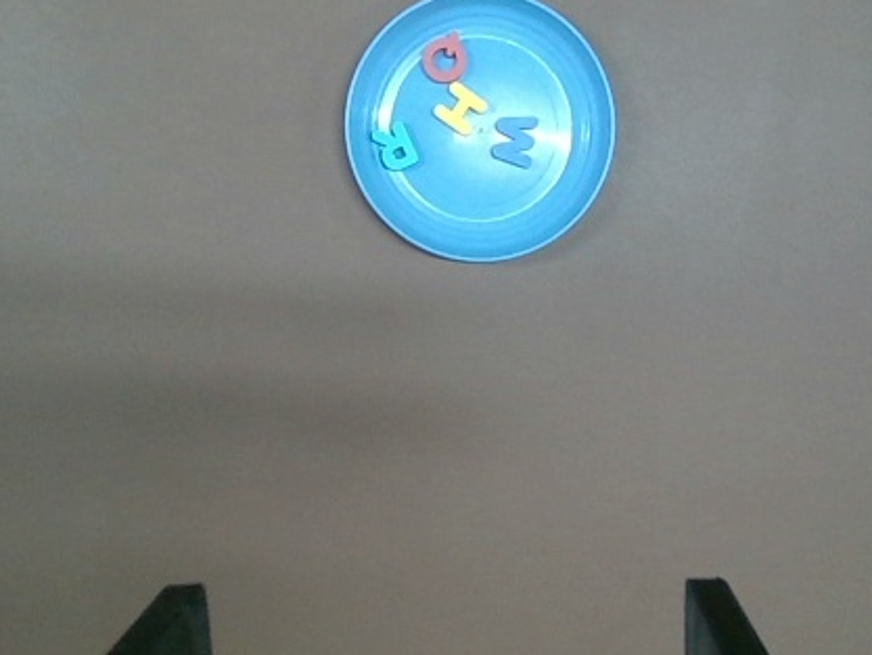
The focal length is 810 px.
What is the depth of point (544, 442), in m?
0.641
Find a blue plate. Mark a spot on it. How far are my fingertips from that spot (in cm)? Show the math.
Where the fingertips would meet: at (449, 591), depth: about 16.4 cm
Blue plate: at (459, 210), depth: about 61.5 cm
Forward = object depth - fingertip depth = 61.5 - 16.4 = 45.1 cm
Right of the fingertips: about -2.2 cm
Down from the fingertips: about -12.5 cm
Total distance = sqrt(forward^2 + right^2 + down^2) = sqrt(45.1^2 + (-2.2)^2 + (-12.5)^2) = 46.9 cm
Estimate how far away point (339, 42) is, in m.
0.603
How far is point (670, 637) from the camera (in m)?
0.661
